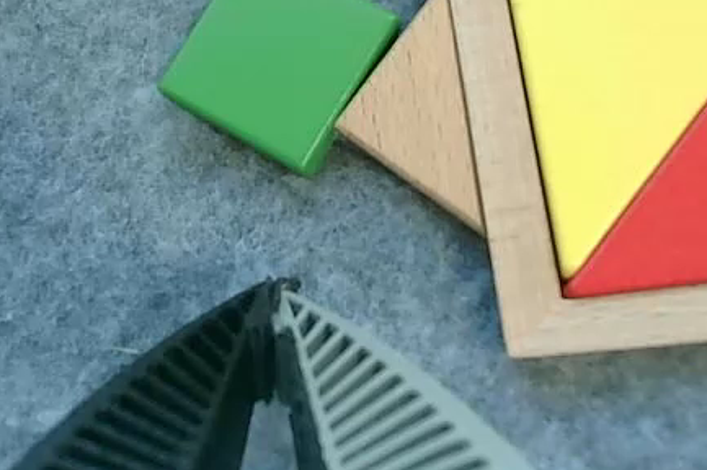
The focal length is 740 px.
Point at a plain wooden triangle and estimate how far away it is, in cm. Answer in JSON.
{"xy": [420, 111], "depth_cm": 13.8}
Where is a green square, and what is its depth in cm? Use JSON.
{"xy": [281, 59], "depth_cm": 14.5}
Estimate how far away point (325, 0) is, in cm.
14.5
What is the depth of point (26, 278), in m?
0.163
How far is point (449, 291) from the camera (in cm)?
14.0
